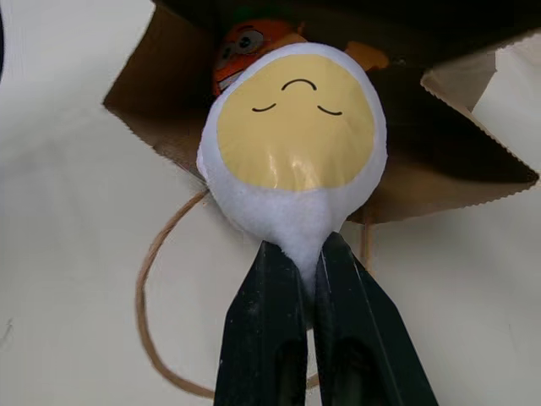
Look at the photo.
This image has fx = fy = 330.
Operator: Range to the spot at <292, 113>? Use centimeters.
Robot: Roughly 9.1 centimeters.
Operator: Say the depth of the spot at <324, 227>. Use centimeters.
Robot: Looks like 8.3 centimeters.
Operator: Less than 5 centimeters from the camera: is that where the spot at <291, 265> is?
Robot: No.
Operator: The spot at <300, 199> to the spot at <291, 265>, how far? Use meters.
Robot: approx 0.016 meters
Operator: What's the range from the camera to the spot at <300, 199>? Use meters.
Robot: Its depth is about 0.081 meters.
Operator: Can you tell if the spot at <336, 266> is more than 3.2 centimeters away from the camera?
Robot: Yes.
